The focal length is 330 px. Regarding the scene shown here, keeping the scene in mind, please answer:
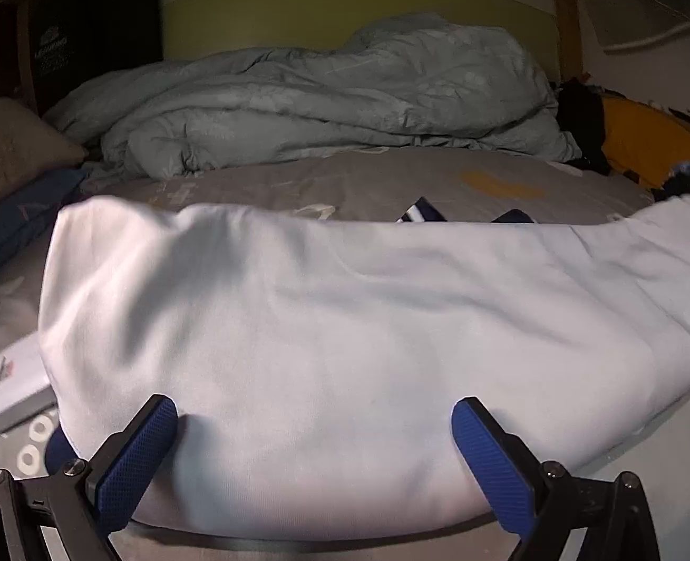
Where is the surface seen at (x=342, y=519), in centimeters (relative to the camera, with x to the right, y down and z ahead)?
(0.1, 8.0, 8.7)

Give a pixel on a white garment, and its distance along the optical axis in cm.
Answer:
(341, 332), 13.7 cm

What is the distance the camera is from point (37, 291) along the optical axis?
0.244 m

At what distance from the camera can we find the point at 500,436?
0.079m

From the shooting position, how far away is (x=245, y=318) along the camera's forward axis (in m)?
0.136

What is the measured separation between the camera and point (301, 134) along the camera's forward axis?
1.830ft

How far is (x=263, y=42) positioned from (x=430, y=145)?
0.603 meters

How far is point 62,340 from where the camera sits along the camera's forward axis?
0.336 ft

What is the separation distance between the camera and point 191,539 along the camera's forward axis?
8.7 centimetres

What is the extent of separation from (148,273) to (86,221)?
5.8 centimetres

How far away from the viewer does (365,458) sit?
3.88 inches

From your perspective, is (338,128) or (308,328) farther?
(338,128)

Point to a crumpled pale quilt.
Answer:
(314,105)

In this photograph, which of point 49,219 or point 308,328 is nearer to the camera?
point 308,328

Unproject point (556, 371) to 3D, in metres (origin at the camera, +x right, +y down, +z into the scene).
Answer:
(0.097, 0.038, 0.119)

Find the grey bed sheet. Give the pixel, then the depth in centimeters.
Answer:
(394, 184), 44.2 centimeters

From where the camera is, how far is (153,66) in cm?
56.0

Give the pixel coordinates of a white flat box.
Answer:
(3, 390)

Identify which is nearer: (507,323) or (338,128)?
(507,323)

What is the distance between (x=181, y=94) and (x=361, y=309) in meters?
0.643

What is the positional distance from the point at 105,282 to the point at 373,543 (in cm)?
16.1
